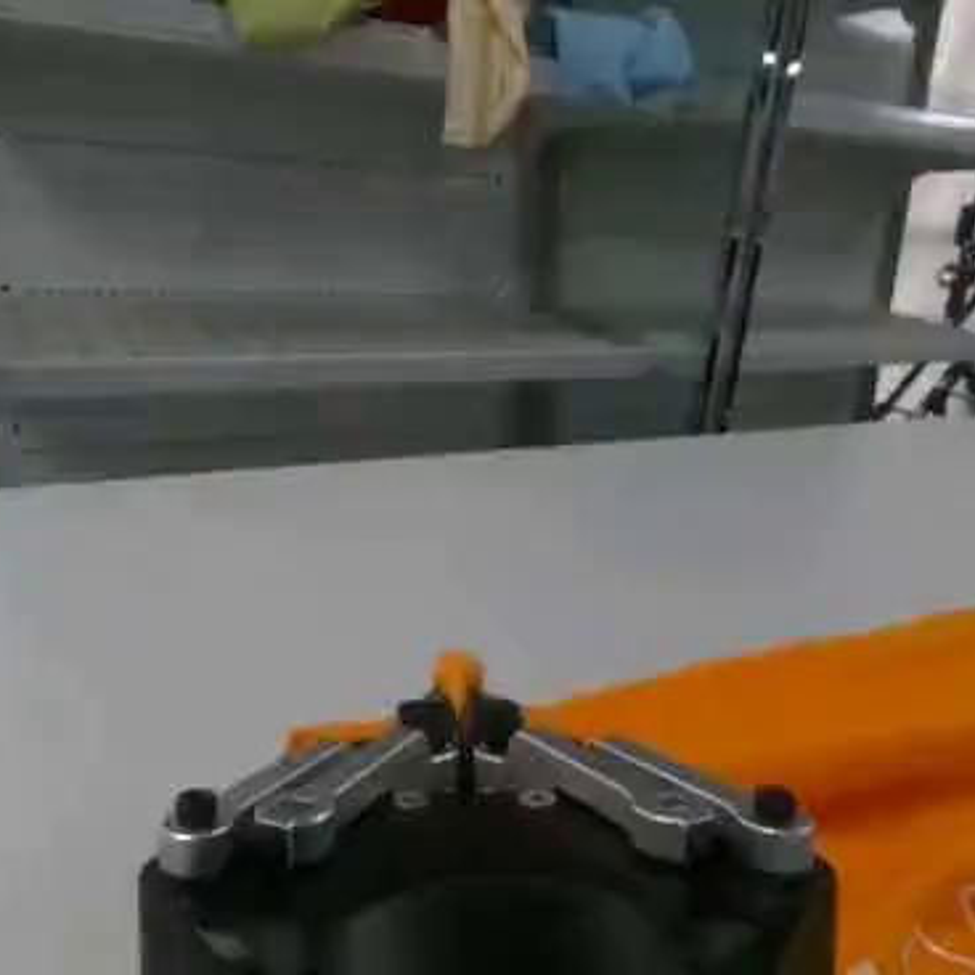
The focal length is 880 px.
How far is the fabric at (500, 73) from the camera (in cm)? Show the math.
Actual span ≈ 9.9 cm
Opposite edges: (448, 72), (530, 75)
Span in the image = √((530 - 448)² + (75 - 72)²) = 82 px
Distance from the camera = focal length × actual span / span in the image = 880 × 9.9 / 82 = 106.2 cm
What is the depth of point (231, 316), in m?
1.217
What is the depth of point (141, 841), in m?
0.221
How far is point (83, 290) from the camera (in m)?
1.247
